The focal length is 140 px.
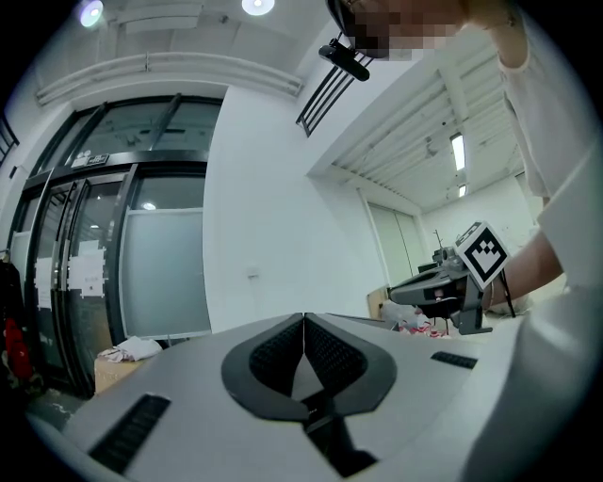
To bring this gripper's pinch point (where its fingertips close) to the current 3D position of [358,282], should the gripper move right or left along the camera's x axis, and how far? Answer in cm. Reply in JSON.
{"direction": "right", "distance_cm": 74.2}

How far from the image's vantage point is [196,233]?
1.258 metres

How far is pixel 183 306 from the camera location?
1.018 m

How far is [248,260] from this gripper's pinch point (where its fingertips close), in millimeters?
1145

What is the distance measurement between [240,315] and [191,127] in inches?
105.70

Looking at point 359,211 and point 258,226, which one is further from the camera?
point 359,211

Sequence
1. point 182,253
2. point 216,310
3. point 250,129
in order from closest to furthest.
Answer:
point 216,310 < point 182,253 < point 250,129

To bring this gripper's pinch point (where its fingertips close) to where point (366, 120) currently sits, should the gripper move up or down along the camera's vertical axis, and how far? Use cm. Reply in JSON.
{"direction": "up", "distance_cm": 137.4}

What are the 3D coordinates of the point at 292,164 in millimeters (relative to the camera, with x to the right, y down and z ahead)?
(-127, -1054, 1772)

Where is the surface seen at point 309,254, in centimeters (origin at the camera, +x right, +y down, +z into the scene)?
(8.0, 13.1, 150.2)

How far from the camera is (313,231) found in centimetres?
162.0

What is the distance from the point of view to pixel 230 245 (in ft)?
3.628

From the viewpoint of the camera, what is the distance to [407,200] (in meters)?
3.813

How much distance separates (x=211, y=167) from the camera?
45.98 inches

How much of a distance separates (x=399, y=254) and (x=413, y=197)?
216.7cm

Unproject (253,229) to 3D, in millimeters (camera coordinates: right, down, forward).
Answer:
(-438, -120, 1257)

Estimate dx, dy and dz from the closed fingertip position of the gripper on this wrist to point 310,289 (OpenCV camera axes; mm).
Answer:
(77, 421, 1278)

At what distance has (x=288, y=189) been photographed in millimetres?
1608

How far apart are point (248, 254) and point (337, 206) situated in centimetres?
143.6

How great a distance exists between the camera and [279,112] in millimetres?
2029

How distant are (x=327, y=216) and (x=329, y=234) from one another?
0.265m

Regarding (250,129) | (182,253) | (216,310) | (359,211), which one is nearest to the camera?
(216,310)

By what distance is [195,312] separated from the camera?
1.063m

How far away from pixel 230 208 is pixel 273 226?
0.438 metres

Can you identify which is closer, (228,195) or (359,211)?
(228,195)

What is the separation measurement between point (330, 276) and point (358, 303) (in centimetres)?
58.8
